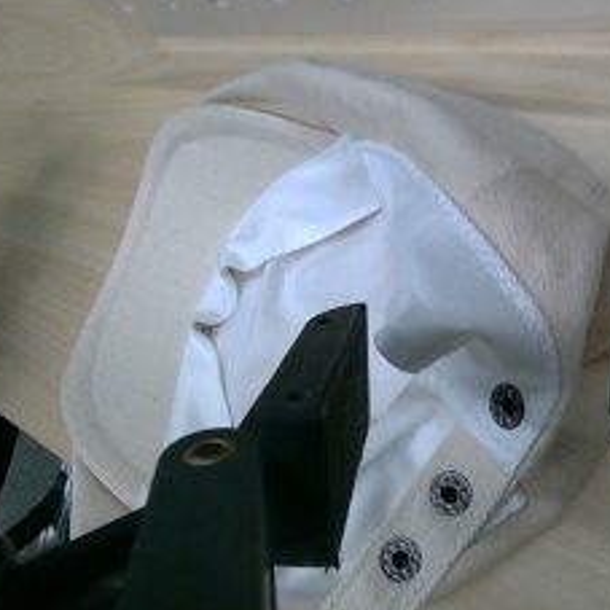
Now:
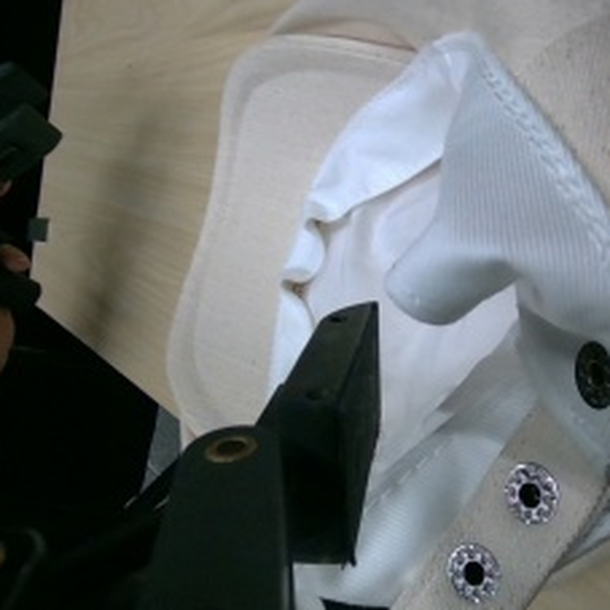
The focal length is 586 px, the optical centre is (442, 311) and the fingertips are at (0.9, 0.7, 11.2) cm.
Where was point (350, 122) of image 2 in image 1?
[272, 185]
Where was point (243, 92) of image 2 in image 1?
[170, 147]
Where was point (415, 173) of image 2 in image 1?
[326, 235]
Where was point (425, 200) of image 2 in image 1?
[333, 260]
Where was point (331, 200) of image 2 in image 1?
[248, 251]
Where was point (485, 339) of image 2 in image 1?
[396, 384]
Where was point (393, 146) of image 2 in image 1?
[310, 210]
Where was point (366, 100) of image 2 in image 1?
[289, 169]
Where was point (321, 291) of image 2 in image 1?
[230, 334]
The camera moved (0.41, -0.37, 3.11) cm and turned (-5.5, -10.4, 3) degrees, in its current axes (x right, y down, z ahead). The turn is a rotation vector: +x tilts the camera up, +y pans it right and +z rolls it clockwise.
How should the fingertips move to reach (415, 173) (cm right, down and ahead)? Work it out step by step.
Same point in image 1: (326, 235)
Lens distortion: small
Without the rotation = (326, 235) rotated by (5.5, 10.4, -3) degrees = (428, 182)
Shift in x = 428 - 415 = 13 px
Pixels from centre = 428 - 442 = -14 px
Depth = (focal length * move right - pixels from centre * move ahead) / shift = (586 * 0.41 - (-14) * 3.11) / 13 = (240.26 - (-43.54)) / 13 = 283.8 / 13 = 21.8 cm
Right of the camera = (x - centre x) * depth / focal length = (415 - 442) * 21.8 / 586 = -1.0 cm
Down from the camera = (y - centre y) * depth / focal length = (173 - 311) * 21.8 / 586 = -5.1 cm
Offset = (right, down, depth) - fingertips = (-1.0, -5.1, 21.8) - (0.9, 0.7, 11.2) = (-1.9, -5.8, 10.6) cm
Between the fingers? no
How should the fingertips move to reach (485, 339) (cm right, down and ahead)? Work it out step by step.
Same point in image 1: (396, 384)
Lens distortion: too large to triangulate
Estimated depth ≈ 19.4 cm
Right of the camera = (x - centre x) * depth / focal length = (485 - 442) * 19.4 / 586 = 1.4 cm
Down from the camera = (y - centre y) * depth / focal length = (339 - 311) * 19.4 / 586 = 0.9 cm
Offset = (right, down, depth) - fingertips = (1.4, 0.9, 19.4) - (0.9, 0.7, 11.2) = (0.5, 0.2, 8.2) cm
Between the fingers? no
